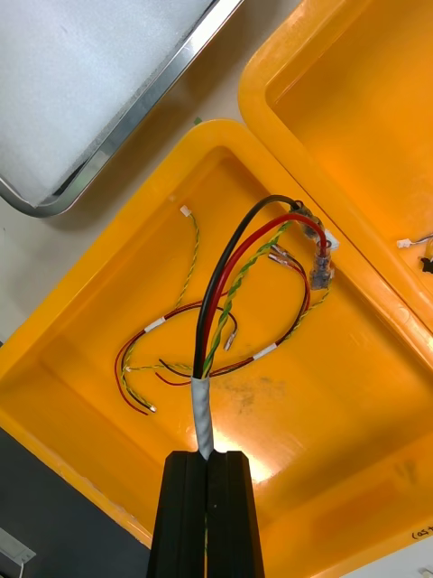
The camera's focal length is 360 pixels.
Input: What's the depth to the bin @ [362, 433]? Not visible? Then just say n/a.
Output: Its depth is about 33.0 cm.
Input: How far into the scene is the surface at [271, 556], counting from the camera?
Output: Its depth is about 34.9 cm.
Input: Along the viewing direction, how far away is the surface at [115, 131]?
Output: The surface at [115, 131] sits about 24.0 cm away.
